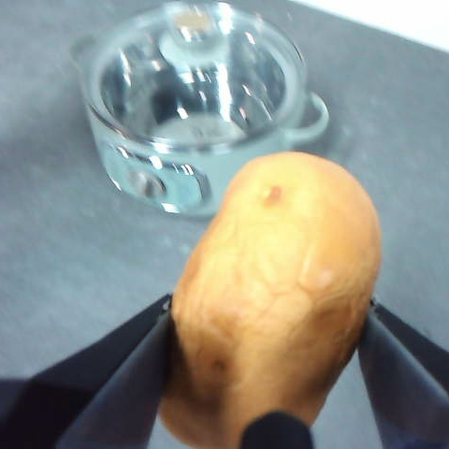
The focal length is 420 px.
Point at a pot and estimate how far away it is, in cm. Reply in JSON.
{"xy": [198, 112], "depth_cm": 59.2}
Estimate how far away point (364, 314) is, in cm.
11.3
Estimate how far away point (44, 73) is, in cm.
62.9
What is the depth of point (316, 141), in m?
0.610
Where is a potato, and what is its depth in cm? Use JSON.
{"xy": [278, 290], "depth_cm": 9.2}
